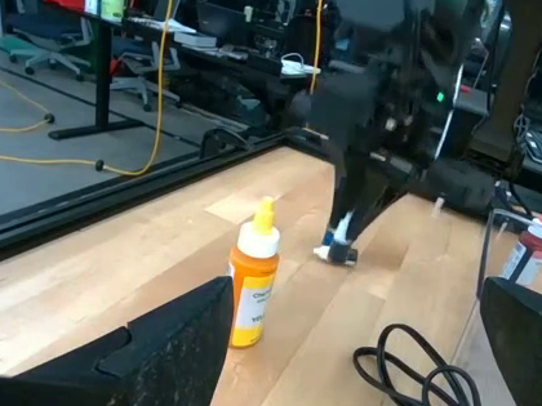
Q1. Suppose the yellow-orange bottle near (254, 289) doesn't move. Would the tiny food coloring bottle near (321, 253) have to travel farther from the camera or closer to the camera to reach it?
A1. closer

Q2. What's the horizontal direction, as seen in this image, that the yellow-orange bottle near (254, 289) should be moved to line up with the gripper?
A2. right

